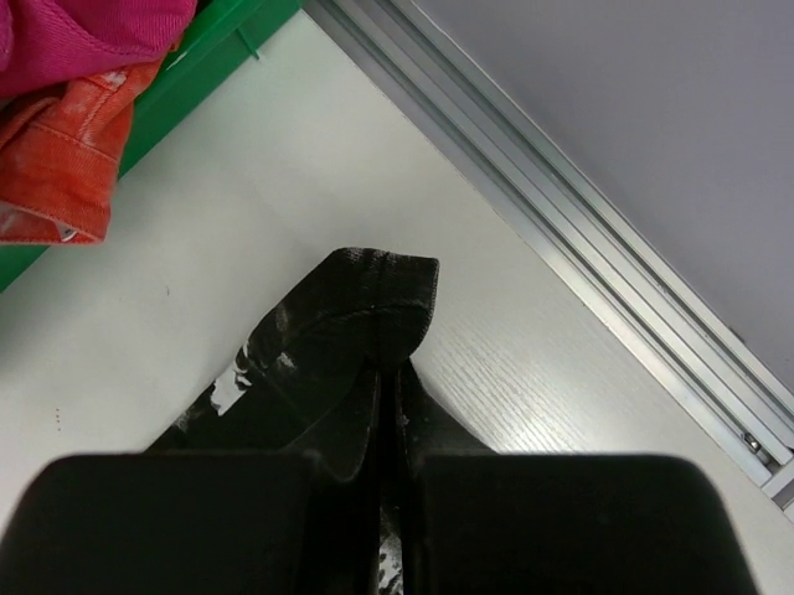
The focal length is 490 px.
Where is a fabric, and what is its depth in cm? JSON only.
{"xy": [65, 133], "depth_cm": 20.5}
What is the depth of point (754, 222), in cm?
24.0
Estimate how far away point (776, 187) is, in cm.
21.7
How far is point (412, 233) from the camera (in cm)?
29.7
